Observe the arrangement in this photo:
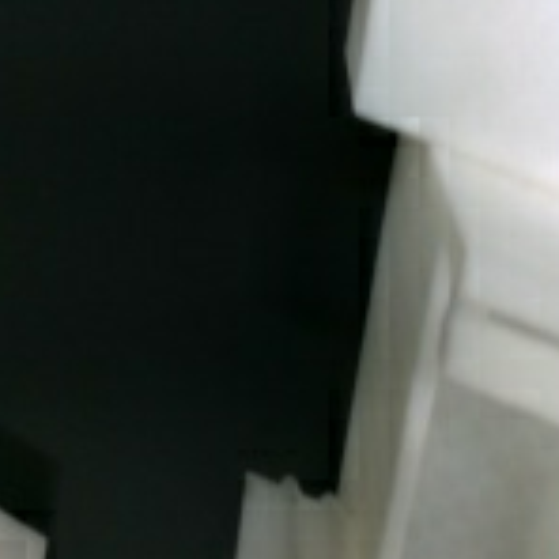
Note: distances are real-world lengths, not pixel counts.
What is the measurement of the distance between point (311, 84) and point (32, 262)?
7.7cm

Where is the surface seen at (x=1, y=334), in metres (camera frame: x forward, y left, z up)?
(0.158, 0.075, -0.008)

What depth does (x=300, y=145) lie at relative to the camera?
143 mm

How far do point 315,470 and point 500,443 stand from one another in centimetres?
4.7

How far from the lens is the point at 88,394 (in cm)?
16.1

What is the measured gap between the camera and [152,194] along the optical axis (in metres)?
0.147

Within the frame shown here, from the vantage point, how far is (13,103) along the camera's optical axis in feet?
0.471

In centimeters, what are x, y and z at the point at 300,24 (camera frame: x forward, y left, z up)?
(13.6, -0.5, 3.3)

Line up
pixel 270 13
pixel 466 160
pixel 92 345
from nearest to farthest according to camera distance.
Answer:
1. pixel 466 160
2. pixel 270 13
3. pixel 92 345

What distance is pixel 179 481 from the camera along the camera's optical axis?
0.545 feet

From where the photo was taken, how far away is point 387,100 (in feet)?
0.353

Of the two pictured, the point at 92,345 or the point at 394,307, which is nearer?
the point at 394,307

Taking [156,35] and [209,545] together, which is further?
[209,545]

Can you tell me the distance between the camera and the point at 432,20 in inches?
4.10

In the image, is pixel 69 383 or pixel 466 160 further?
pixel 69 383

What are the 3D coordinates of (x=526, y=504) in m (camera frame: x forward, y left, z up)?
(0.159, -0.063, -0.032)

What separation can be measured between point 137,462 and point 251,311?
4.2 centimetres

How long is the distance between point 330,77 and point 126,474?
84mm

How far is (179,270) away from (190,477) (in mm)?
35

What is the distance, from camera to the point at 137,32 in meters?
0.138

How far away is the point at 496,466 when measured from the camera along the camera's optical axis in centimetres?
15.7

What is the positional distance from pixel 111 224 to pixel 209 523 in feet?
0.181

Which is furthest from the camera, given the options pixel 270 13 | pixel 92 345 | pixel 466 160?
pixel 92 345
